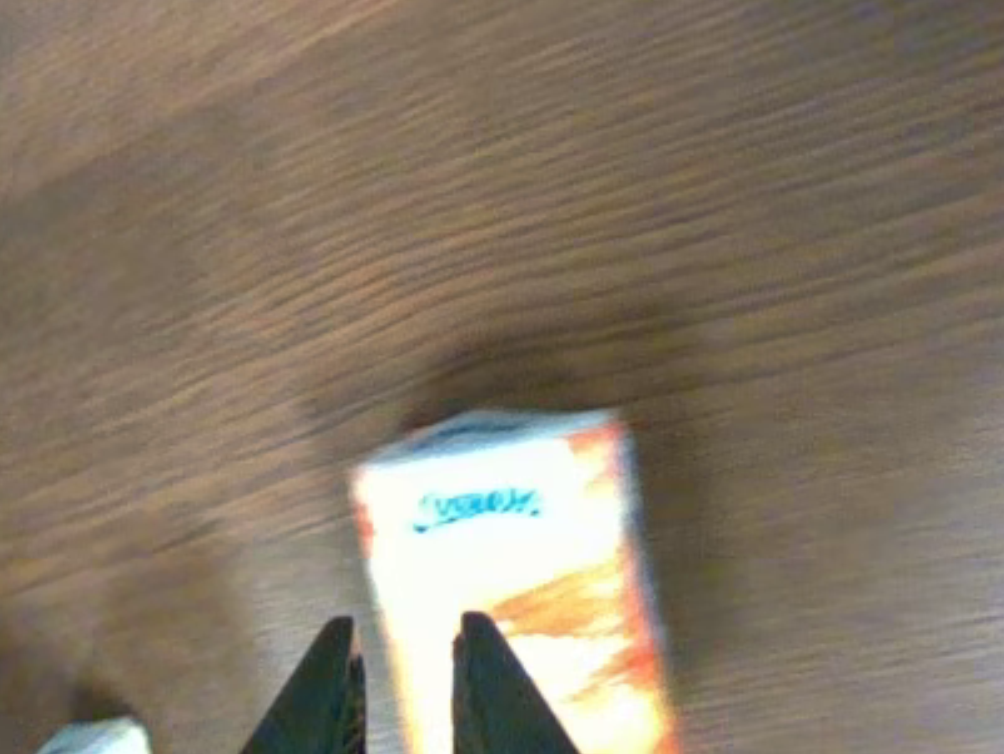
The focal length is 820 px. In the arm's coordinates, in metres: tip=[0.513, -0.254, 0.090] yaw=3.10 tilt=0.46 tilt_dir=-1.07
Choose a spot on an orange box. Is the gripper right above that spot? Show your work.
Orange box: pixel (494, 502)
Spot straight below the gripper: (491, 524)
Error right in the picture: about 0.001 m
Error up in the picture: about 0.004 m
Picture right, in the arm's axes = (cos(yaw), sin(yaw)) = (cos(3.10), sin(3.10)) = (-0.999, 0.042)
Picture up, in the arm's axes = (-sin(yaw), cos(yaw)) = (-0.042, -0.999)
Move = error right * picture right + error up * picture up = 0.001 * (-0.999, 0.042) + 0.004 * (-0.042, -0.999) = (-0.001, -0.004) m
Target = tip + move = (0.513, -0.254) + (-0.001, -0.004) = (0.512, -0.258) m
Distance to move = sqrt((-0.001)^2 + (-0.004)^2) = 0.004 m
Lined up (within 0.02 m)? 0.004 < 0.02, so yes
